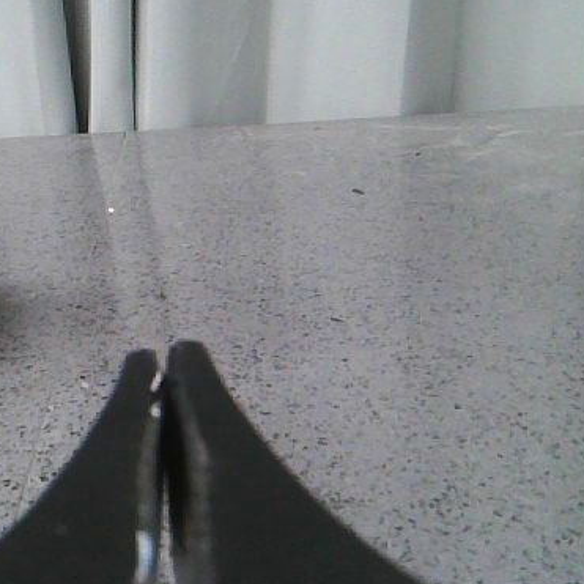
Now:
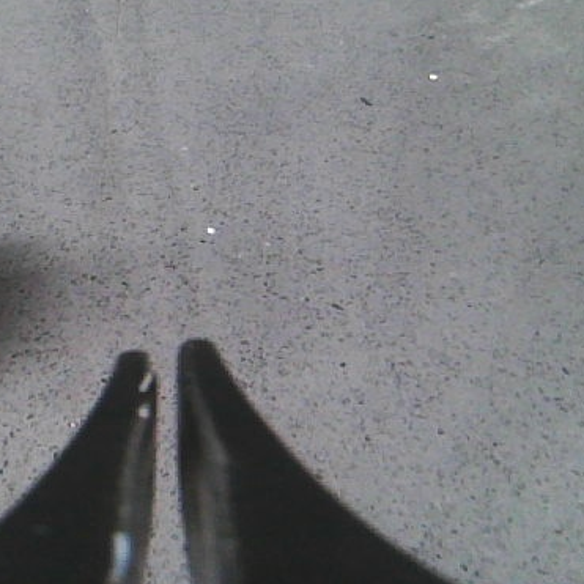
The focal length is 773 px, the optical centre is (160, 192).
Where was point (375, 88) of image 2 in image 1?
[366, 184]
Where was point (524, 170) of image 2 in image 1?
[521, 228]
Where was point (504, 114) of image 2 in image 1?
[495, 195]
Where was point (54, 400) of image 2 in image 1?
[26, 392]
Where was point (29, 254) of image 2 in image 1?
[14, 292]
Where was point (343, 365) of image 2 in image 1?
[345, 360]
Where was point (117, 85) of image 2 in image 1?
[115, 189]
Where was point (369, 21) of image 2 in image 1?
[357, 147]
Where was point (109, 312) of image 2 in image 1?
[93, 329]
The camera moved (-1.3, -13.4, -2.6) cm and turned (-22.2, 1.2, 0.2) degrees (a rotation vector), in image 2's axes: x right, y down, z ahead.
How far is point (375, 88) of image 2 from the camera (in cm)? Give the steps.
Same point in image 1: (366, 184)
Lens distortion: small
With the camera's turn undone = (366, 184) rotated by (22.2, -1.2, -0.2) degrees = (365, -133)
Disparity in y = -133 - 88 = -221 px
Pixels from centre = -133 - 192 = -325 px
Depth = (focal length · move down - pixels from centre · move ahead) / disparity = (773 · (-13.4) - (-325) · (-2.6)) / (-221) = (-10358.2 - 845) / (-221) = -11203.2 / (-221) = 50.7 cm
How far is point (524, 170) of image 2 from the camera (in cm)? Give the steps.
Same point in image 1: (521, 228)
Lens distortion: small
With the camera's turn undone = (521, 228) rotated by (22.2, -1.2, -0.2) degrees = (522, -82)
Disparity in y = -82 - 170 = -252 px
Pixels from centre = -82 - 192 = -274 px
Depth = (focal length · move down - pixels from centre · move ahead) / disparity = (773 · (-13.4) - (-274) · (-2.6)) / (-252) = (-10358.2 - 712.4) / (-252) = -11070.6 / (-252) = 43.9 cm
